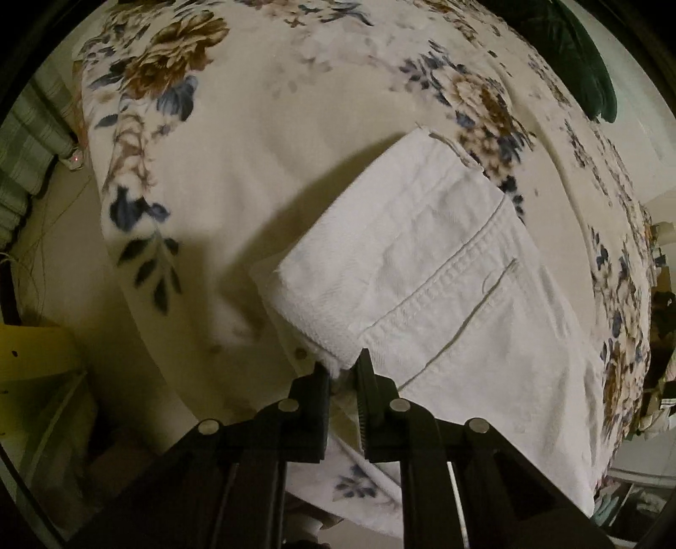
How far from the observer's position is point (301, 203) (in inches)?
6.24
